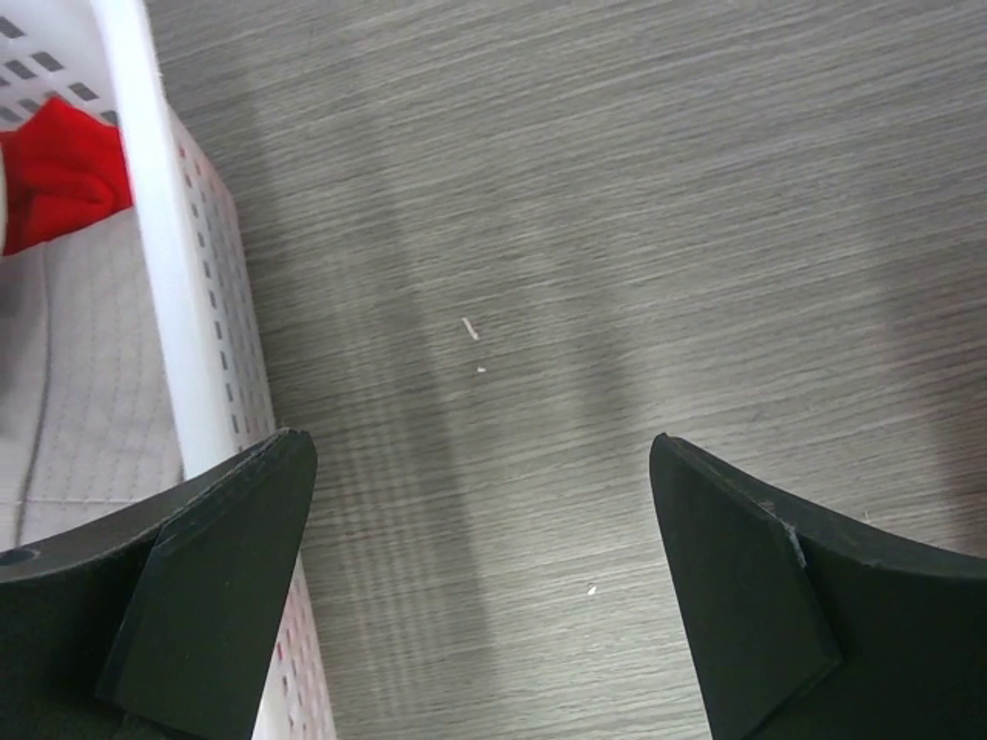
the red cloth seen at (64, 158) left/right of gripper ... Left
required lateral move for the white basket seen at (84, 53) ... Left
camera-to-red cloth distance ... 21.8 cm
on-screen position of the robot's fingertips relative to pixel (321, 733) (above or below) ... Above
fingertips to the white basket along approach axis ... 12.1 cm
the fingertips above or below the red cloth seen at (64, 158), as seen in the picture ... Below
